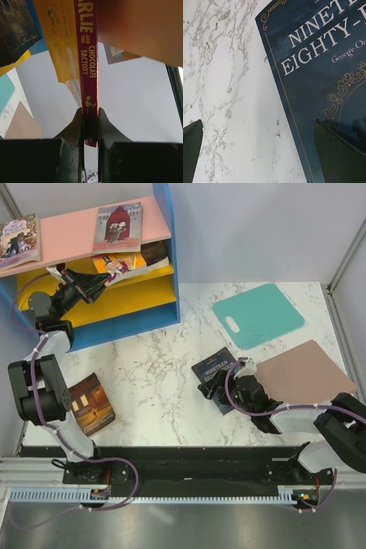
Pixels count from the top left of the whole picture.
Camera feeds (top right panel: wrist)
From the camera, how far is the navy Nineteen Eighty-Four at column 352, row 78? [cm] Approx. 14.3 centimetres.
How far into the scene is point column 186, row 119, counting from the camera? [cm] Approx. 31.4 centimetres.
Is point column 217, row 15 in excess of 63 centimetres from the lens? No.
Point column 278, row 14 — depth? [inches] Approx. 7.5 inches.
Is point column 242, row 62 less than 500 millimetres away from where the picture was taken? Yes.
